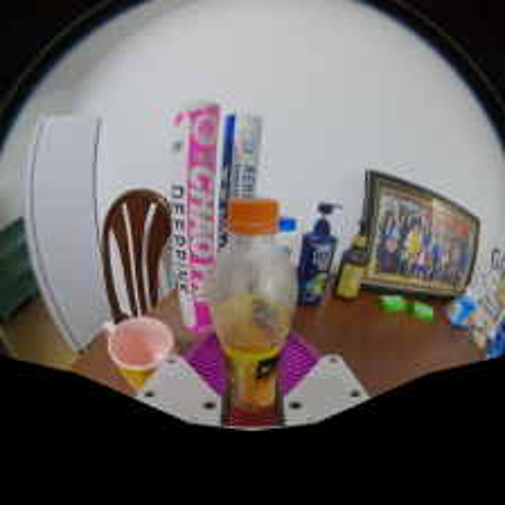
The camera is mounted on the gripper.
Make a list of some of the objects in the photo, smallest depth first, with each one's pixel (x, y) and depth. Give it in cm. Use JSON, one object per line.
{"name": "pink cylindrical tube", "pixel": [197, 122], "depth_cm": 21.2}
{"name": "pink mug", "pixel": [138, 346], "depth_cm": 23.5}
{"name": "blue and white tube", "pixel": [242, 140], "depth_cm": 29.3}
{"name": "bottle with blue cap", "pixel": [287, 237], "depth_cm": 37.5}
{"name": "dark blue pump bottle", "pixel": [319, 246], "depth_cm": 39.1}
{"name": "green wrapped candy", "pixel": [388, 303], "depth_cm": 42.2}
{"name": "dark bottle with yellow label", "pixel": [352, 264], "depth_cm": 44.0}
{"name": "brown wooden chair", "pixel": [140, 255], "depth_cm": 63.2}

